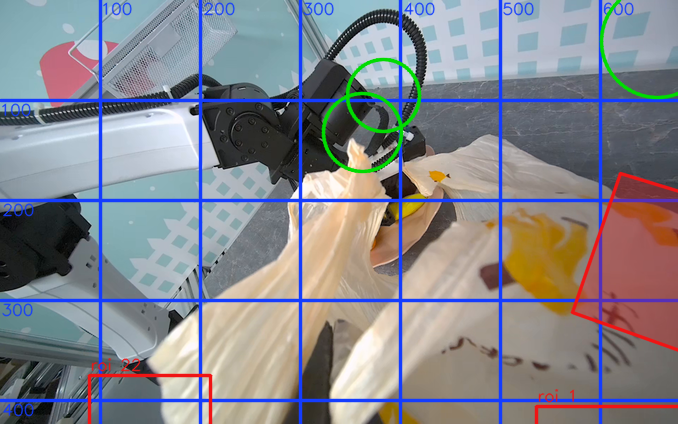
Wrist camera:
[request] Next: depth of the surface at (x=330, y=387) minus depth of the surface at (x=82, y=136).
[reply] Something like -134 mm.
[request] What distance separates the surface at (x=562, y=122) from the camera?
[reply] The depth is 354 mm.
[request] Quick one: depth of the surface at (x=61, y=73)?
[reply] Depth: 455 mm.
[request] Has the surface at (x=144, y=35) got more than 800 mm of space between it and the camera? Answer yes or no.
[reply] no
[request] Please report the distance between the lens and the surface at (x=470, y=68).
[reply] Approximately 526 mm.
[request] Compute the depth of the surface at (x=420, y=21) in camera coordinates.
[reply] Depth: 520 mm.
